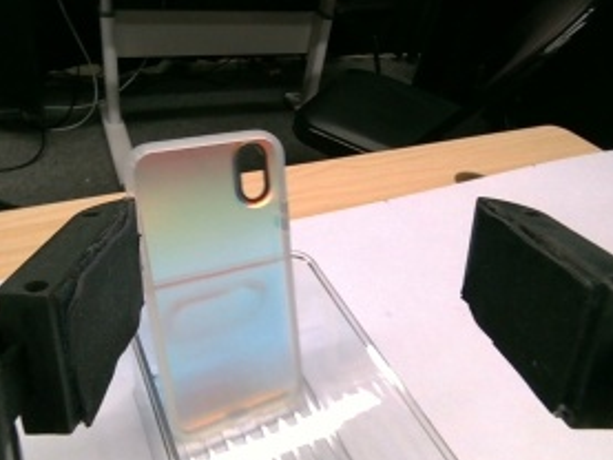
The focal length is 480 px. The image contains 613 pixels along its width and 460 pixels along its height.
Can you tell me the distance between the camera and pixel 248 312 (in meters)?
0.244

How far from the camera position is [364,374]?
290mm

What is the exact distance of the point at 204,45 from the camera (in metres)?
1.572

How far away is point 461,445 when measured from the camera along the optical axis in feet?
0.886

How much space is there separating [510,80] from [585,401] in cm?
78.0

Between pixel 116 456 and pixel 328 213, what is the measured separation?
0.245m

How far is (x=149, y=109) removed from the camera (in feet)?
5.729

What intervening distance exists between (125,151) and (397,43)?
5.159 feet

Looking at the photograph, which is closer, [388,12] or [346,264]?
[346,264]

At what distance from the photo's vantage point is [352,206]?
17.53 inches

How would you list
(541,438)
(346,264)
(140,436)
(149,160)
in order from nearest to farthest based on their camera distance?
(149,160)
(140,436)
(541,438)
(346,264)

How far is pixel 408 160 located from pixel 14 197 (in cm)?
117.4

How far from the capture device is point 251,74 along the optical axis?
2.133 m

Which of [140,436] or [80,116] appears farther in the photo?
[80,116]

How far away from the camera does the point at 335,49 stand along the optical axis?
2211 millimetres

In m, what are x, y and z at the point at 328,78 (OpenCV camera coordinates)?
(0.097, -0.692, 2.203)

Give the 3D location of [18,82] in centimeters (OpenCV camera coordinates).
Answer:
(-85.8, -43.9, 136.8)

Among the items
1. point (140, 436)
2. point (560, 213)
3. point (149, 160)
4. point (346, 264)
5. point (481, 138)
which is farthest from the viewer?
point (481, 138)

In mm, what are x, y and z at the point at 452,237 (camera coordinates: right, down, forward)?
(122, 7, 414)

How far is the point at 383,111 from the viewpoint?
1.049 metres

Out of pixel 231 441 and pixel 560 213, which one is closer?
pixel 231 441

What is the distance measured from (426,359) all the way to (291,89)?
6.272 ft
